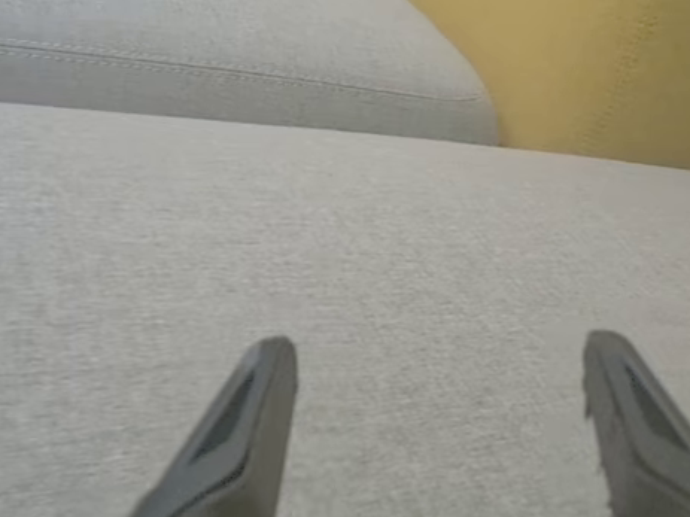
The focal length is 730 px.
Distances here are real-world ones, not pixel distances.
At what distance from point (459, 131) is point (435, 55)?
75mm

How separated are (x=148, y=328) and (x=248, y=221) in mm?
75

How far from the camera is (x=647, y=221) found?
1.232 feet

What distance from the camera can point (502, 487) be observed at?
19.5 centimetres

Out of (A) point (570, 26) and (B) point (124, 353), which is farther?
(A) point (570, 26)

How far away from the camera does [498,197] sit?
14.03 inches

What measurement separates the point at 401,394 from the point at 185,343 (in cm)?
6.4

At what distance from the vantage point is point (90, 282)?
22.8cm

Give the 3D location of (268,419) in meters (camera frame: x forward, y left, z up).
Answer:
(0.091, 0.009, -0.020)

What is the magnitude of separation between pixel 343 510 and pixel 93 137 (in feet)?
0.687

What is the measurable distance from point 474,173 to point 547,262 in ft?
0.292

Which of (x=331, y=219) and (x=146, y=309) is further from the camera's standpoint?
(x=331, y=219)

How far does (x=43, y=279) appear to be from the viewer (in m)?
0.225

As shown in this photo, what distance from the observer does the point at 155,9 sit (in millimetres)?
531

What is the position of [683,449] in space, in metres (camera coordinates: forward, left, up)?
(0.077, -0.038, -0.021)

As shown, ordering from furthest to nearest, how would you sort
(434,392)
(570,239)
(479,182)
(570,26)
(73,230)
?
1. (570,26)
2. (479,182)
3. (570,239)
4. (73,230)
5. (434,392)

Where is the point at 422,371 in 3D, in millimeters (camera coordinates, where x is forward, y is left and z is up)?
(226, -24, -35)

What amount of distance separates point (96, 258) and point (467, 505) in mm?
137

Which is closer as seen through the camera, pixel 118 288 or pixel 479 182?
pixel 118 288

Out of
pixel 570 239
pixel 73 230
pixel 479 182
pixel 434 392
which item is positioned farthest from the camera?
pixel 479 182

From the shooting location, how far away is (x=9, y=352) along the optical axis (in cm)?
19.9

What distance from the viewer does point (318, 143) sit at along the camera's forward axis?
374mm

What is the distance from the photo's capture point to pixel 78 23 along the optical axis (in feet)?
1.633
